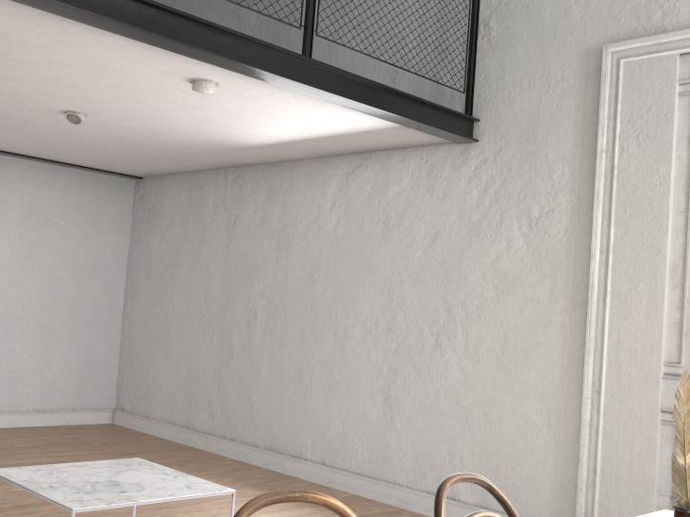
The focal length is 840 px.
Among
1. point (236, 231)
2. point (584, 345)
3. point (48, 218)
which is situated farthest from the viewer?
point (48, 218)

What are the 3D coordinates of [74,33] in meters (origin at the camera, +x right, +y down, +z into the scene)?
(-1.25, -1.04, 3.81)

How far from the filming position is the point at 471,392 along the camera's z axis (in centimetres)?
535

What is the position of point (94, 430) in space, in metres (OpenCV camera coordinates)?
(-2.32, 1.60, 7.67)

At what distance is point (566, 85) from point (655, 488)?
2.36 metres

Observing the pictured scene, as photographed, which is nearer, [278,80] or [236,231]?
[278,80]

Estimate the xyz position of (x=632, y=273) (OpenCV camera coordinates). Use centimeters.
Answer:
(159, 8, 471)

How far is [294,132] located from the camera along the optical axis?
5656 mm

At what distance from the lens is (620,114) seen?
485 cm

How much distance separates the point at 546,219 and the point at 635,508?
1700 millimetres

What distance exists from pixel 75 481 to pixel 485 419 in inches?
101

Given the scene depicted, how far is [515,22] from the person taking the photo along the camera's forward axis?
540 centimetres

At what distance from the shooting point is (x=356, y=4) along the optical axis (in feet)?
21.1

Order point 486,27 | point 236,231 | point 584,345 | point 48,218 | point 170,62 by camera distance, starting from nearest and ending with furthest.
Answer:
point 170,62
point 584,345
point 486,27
point 236,231
point 48,218

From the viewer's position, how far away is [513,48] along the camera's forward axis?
5.40 m

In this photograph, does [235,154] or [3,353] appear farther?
[3,353]

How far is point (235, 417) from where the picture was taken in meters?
6.94

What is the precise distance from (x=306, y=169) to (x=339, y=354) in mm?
1507

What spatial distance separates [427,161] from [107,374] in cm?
418

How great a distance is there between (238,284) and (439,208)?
2.16 meters

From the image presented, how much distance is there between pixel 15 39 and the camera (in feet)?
13.0

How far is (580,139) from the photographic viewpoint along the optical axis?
501 centimetres

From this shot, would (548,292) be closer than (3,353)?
Yes
